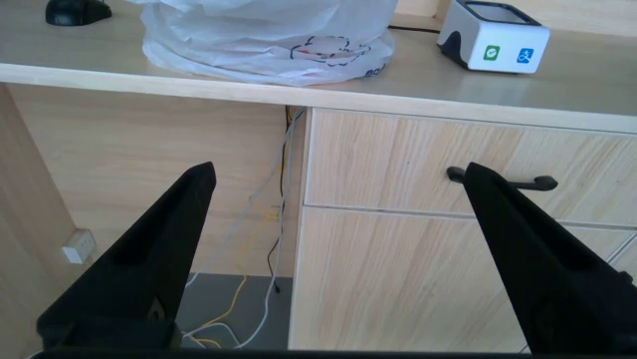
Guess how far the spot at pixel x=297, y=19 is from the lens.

It's about 27.4 cm away.

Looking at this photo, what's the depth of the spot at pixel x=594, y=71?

The depth is 47.2 cm.

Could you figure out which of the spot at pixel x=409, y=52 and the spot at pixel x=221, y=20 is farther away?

I think the spot at pixel x=409, y=52.

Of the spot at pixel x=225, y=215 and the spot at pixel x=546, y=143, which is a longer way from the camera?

The spot at pixel x=225, y=215 lies farther out.

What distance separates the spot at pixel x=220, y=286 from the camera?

118.7 cm from the camera.

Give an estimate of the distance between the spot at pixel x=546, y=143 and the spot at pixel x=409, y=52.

~21.2 cm

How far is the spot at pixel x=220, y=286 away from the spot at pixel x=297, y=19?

It comes to 109.7 cm.

